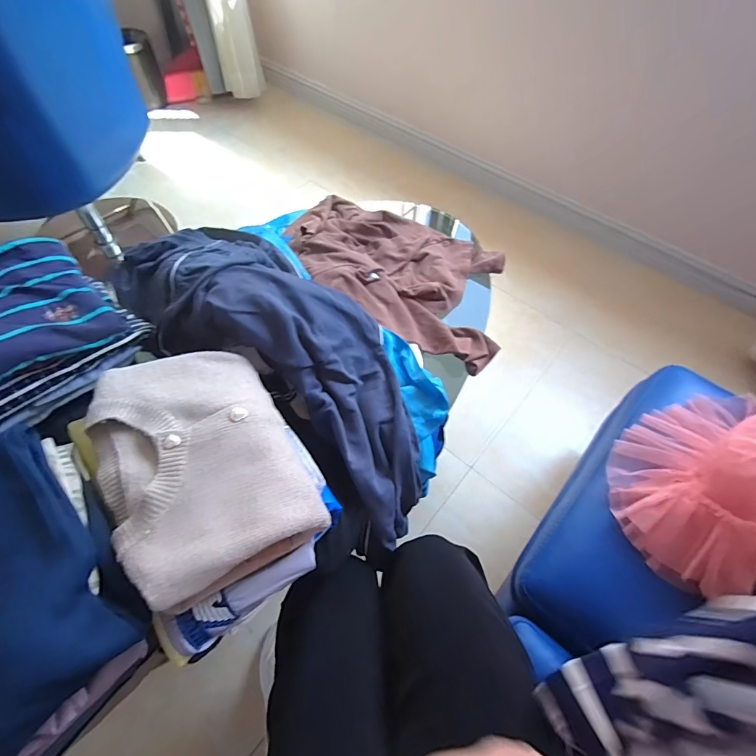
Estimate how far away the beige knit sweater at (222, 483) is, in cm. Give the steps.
Edges: (115, 369), (224, 587)
True span ≈ 26.4 cm
Apparent span = sqrt((224 - 115)^2 + (587 - 369)^2) = 244 px
Focal length ≈ 410 px
Depth = focal length * true span / apparent span = 410 * 26.4 / 244 = 44.4 cm
